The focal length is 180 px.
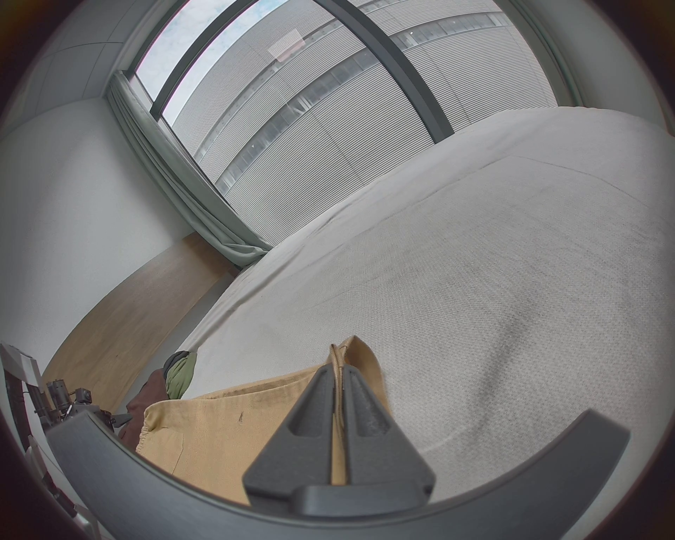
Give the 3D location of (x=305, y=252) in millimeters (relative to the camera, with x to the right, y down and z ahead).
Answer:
(-85, -50, 492)

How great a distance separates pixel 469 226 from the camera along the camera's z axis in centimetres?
15.5

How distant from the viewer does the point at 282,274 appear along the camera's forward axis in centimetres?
46.1

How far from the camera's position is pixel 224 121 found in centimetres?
85.4

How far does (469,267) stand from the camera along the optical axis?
0.399 ft

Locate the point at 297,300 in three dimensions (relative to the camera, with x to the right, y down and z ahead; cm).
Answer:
(-6.0, 4.5, 28.0)

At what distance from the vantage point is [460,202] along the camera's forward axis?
0.648 feet

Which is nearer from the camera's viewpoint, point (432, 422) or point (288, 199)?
point (432, 422)

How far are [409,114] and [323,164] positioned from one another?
56.3 centimetres

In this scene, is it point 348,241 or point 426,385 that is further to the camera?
point 348,241

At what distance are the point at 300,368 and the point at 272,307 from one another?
19.1cm

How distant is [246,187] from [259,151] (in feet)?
0.796

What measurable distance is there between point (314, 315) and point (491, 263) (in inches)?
7.33

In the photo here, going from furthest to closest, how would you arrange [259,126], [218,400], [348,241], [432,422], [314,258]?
[259,126]
[314,258]
[348,241]
[218,400]
[432,422]

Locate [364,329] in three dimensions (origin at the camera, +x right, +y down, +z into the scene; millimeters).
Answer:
(23, 49, 147)

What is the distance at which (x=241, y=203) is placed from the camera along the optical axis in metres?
1.099

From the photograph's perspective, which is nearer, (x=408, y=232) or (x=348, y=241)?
(x=408, y=232)

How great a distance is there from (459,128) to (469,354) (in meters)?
1.133

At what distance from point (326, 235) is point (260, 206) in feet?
2.699

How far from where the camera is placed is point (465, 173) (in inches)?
9.93

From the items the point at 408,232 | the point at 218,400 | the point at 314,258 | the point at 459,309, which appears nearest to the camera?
the point at 459,309

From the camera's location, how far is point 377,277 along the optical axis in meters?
0.194

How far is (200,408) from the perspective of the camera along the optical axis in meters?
0.145
